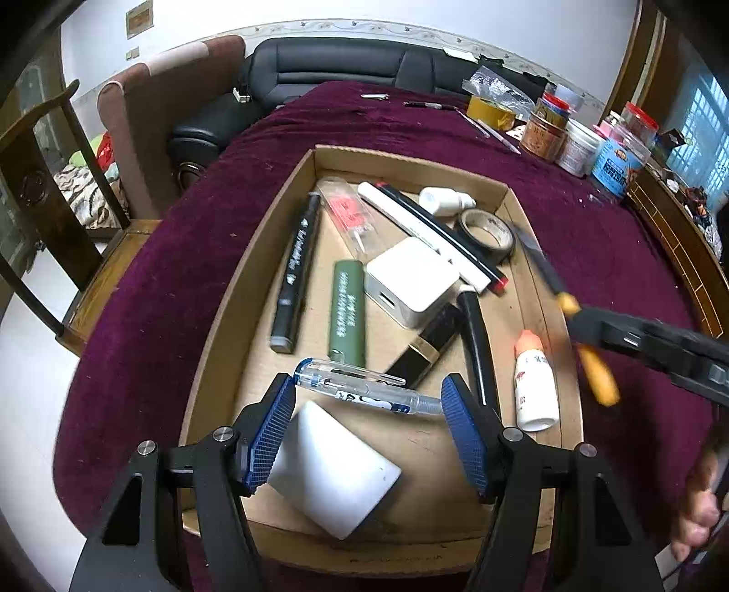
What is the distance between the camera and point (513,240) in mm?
roughly 217 mm
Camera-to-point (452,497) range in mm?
roughly 123 mm
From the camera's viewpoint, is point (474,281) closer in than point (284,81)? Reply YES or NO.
YES
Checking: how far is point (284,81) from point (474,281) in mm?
roughly 1485 mm
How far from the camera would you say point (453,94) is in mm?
roughly 1031 mm
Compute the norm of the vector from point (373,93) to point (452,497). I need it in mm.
roughly 660 mm
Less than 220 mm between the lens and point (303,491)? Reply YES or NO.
YES
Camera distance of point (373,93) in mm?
roughly 469 mm
